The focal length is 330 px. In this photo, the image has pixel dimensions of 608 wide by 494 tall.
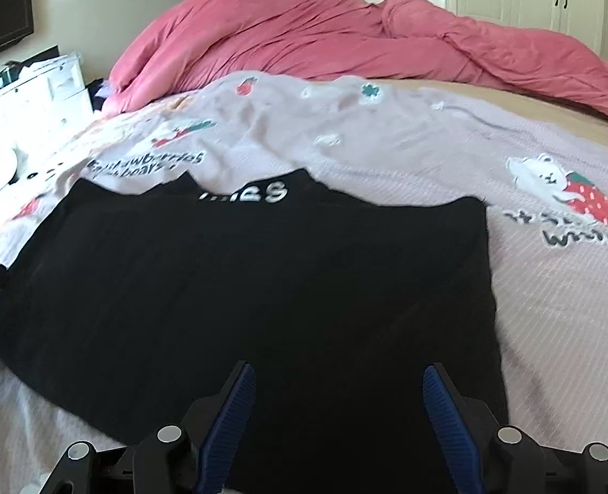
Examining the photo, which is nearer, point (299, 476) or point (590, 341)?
point (299, 476)

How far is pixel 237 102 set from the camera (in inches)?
23.68

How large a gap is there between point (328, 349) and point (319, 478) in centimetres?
6.8

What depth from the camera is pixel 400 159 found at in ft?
1.168

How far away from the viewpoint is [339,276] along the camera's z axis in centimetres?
20.5

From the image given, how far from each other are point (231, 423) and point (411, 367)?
9.8 centimetres

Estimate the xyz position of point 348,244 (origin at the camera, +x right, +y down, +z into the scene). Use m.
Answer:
(0.030, -0.002, 0.228)

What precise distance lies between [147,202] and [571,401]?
382 millimetres

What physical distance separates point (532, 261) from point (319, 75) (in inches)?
32.26

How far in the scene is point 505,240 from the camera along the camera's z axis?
0.228 meters

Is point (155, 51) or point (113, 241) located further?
point (155, 51)

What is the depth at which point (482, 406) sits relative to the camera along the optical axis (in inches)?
3.00

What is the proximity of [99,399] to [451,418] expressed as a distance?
183 mm

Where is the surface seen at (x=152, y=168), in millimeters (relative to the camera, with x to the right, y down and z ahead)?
(-207, -111, 411)

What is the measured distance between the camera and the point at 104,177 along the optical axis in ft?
1.421

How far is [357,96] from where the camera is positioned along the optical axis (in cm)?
56.0

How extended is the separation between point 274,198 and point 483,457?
26.3 cm

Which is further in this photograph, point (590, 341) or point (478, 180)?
point (478, 180)

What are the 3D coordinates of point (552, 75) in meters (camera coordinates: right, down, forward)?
(0.695, -0.539, 0.667)

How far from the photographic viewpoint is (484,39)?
0.740 m

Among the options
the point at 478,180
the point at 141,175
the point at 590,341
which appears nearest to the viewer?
the point at 590,341

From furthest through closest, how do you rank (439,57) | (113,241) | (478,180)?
(439,57)
(478,180)
(113,241)

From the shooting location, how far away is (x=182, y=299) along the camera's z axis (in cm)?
20.2
